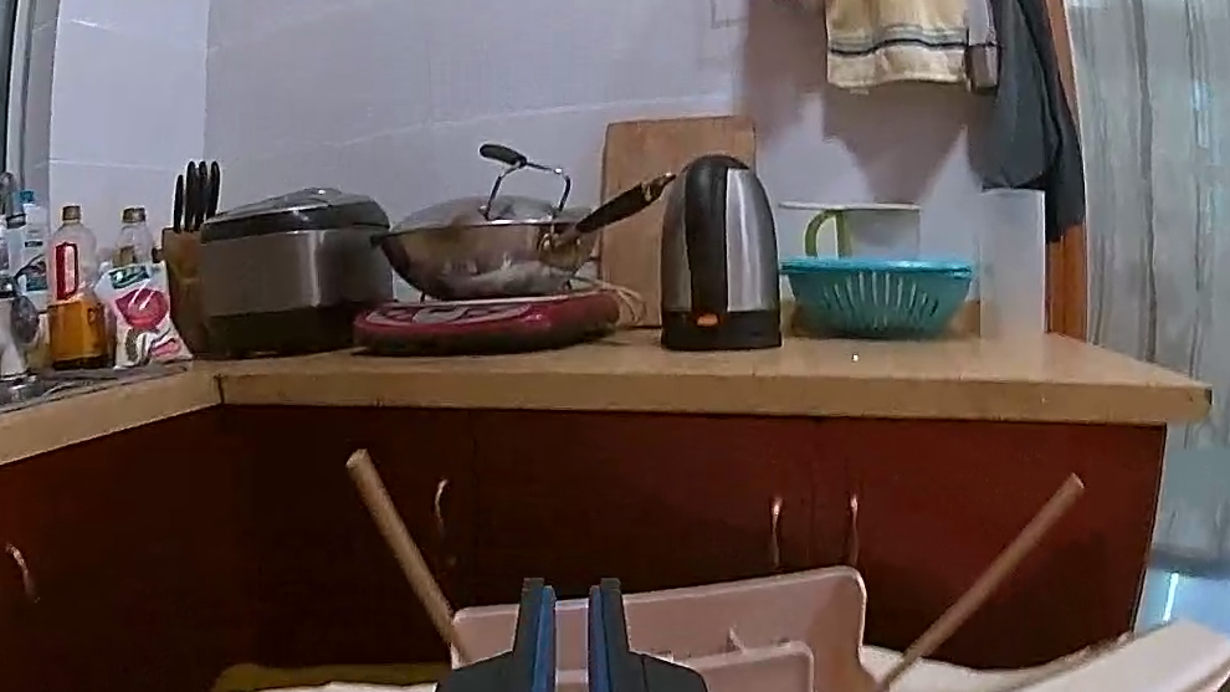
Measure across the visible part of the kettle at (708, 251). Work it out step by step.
Physical span ≈ 13.7 cm
Opposite edges: (661, 253), (776, 249)
Span in the image = √((776 − 661)² + (253 − 249)²) = 115 px
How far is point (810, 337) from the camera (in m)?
0.98
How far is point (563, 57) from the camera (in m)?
1.26
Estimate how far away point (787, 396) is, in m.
0.69
